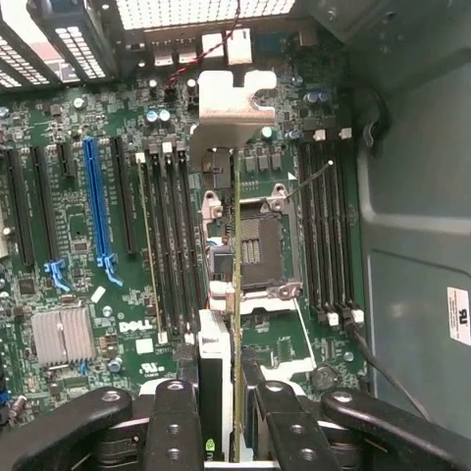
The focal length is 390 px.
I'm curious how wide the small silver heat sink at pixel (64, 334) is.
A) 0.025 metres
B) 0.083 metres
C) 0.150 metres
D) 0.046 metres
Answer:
D)
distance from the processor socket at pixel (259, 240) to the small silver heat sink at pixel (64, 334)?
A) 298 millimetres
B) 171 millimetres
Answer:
B)
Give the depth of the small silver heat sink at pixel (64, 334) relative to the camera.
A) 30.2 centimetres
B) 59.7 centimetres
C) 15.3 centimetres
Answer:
A)
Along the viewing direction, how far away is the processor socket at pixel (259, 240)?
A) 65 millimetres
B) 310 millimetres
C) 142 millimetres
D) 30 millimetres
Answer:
B)
